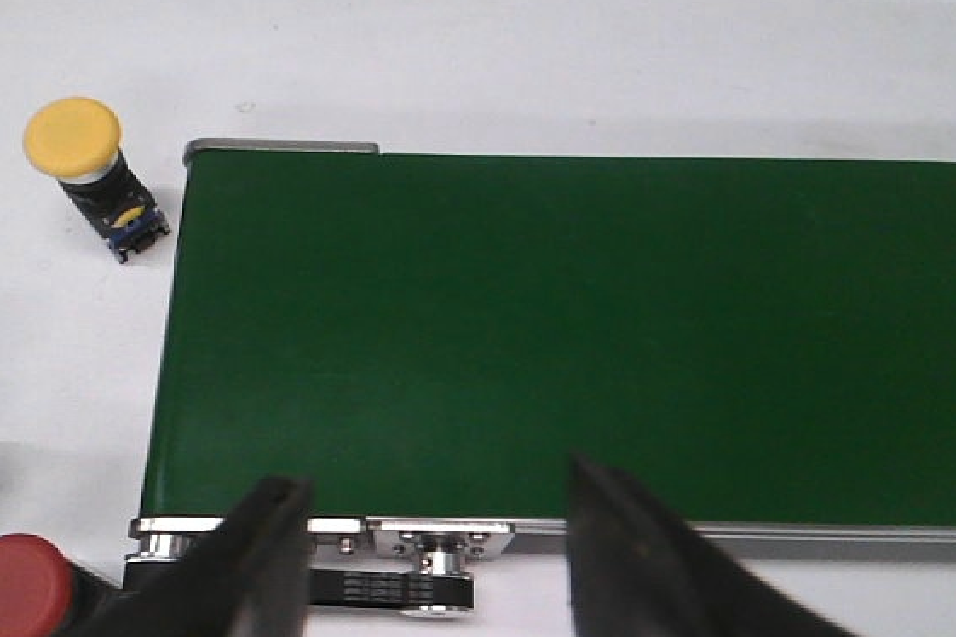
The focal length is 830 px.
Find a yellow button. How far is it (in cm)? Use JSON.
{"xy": [70, 140], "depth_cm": 33.7}
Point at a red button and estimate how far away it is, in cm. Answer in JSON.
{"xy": [11, 593], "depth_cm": 27.0}
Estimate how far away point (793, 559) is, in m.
0.353
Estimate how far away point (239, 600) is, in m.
0.086
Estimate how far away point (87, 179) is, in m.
0.343
